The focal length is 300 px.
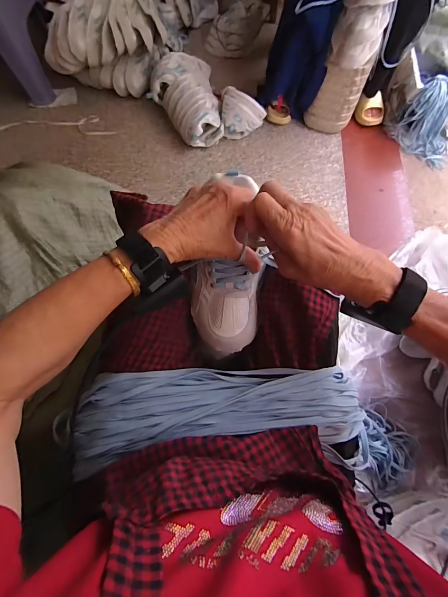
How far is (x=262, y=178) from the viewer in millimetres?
1045

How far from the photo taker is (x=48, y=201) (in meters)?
0.656

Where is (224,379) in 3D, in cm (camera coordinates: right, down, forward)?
(0.0, 10.4, 38.4)

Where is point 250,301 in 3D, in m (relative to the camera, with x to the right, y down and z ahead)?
(0.036, 0.005, 0.406)

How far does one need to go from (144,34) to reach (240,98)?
1.448ft

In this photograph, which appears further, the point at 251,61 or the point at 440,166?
the point at 251,61

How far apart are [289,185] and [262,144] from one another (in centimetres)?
24.2

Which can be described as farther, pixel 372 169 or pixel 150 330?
pixel 372 169

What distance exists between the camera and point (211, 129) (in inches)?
42.38

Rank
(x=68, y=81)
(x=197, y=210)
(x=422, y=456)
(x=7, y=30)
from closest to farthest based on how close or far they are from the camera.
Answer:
(x=197, y=210), (x=422, y=456), (x=7, y=30), (x=68, y=81)

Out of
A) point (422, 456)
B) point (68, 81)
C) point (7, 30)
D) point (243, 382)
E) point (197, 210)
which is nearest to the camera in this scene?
point (197, 210)

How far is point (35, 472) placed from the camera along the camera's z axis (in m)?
0.479

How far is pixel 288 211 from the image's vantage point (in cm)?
28.5

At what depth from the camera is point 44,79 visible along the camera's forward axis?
1168mm

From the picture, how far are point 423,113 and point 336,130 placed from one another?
0.284 metres

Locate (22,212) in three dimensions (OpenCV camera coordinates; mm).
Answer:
(-415, -177, 611)

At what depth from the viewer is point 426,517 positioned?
542mm

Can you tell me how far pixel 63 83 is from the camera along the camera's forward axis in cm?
123.1

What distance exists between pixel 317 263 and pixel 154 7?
1341 millimetres

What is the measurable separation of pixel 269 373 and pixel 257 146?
1.022 m

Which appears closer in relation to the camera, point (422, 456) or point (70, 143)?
point (422, 456)

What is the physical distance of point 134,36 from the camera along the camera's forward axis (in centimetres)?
105.5

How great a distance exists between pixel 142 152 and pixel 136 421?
3.409 ft
